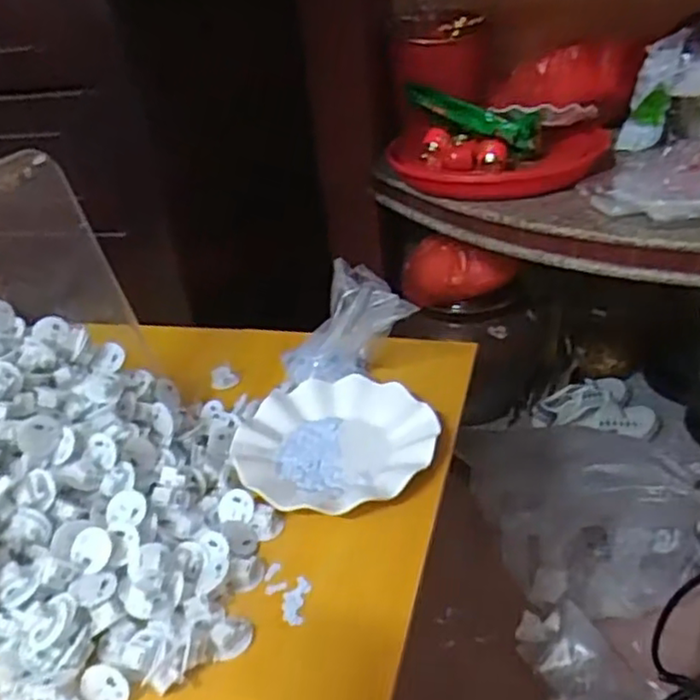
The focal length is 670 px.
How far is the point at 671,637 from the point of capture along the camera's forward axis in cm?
103.3

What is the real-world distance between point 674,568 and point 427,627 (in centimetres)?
39.4

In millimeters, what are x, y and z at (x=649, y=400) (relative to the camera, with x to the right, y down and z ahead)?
(650, 110, 1449)

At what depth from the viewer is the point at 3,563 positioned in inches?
19.03

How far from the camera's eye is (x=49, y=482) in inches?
20.53

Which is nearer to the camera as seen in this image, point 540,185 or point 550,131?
point 540,185

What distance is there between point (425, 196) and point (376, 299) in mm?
487

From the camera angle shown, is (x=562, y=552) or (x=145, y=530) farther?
(x=562, y=552)

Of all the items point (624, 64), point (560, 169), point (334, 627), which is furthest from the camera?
point (624, 64)

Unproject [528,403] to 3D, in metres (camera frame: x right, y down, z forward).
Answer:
(0.365, 0.109, 1.359)

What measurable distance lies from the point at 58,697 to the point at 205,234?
112.7 cm

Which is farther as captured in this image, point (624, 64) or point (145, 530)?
point (624, 64)

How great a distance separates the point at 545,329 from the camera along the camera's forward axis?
139.0 cm

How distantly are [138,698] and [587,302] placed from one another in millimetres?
1124

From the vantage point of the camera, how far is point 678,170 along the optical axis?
0.839 meters

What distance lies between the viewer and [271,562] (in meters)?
0.531

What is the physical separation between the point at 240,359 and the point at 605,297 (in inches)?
32.24

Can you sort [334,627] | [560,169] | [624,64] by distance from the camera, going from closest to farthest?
[334,627] < [560,169] < [624,64]

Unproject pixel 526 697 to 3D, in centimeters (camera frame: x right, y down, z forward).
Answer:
(26.4, 52.0, 100.0)

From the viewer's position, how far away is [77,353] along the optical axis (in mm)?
630

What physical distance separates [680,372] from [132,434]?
3.990 ft

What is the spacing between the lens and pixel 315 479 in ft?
1.979

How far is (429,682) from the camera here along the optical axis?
3.292ft
